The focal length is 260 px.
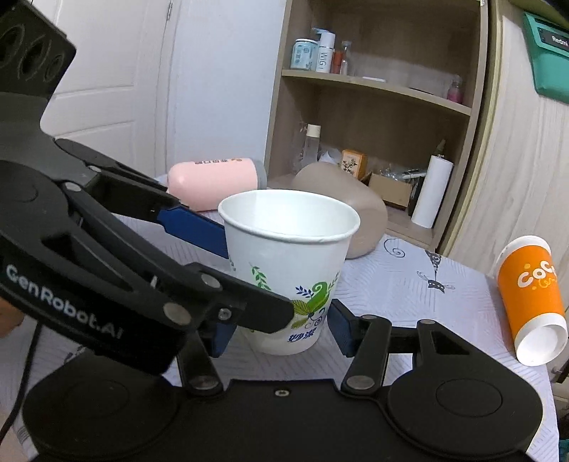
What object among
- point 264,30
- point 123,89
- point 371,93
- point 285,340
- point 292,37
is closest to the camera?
point 285,340

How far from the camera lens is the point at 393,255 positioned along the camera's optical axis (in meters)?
0.286

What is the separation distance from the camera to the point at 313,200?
141 millimetres

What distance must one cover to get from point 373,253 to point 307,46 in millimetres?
554

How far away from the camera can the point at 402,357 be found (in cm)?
15.5

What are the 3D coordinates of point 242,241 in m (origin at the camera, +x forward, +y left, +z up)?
(0.104, 0.016, 0.002)

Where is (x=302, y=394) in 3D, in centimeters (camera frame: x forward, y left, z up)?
(5.4, -0.5, -3.4)

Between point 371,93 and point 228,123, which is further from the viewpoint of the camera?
point 228,123

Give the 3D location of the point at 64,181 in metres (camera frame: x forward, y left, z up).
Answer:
(0.077, 0.087, 0.026)

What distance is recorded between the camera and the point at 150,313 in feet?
0.169

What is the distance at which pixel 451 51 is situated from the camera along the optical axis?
0.508m

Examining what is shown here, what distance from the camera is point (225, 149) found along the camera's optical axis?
1.177 m

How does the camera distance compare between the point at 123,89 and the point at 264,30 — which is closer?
the point at 264,30

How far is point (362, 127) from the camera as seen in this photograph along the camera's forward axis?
771 millimetres

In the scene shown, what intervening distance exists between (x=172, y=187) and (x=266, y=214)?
7.29 inches

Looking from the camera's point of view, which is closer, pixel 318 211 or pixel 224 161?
pixel 318 211

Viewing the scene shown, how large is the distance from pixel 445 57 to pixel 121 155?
1.406 m

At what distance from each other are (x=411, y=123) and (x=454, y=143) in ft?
0.619

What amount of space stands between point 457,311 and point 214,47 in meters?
1.334

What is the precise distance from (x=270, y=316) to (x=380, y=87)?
570 mm

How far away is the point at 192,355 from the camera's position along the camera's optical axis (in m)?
0.068

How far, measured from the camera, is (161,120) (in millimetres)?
1179

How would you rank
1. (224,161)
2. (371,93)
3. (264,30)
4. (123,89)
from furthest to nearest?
(123,89)
(264,30)
(371,93)
(224,161)
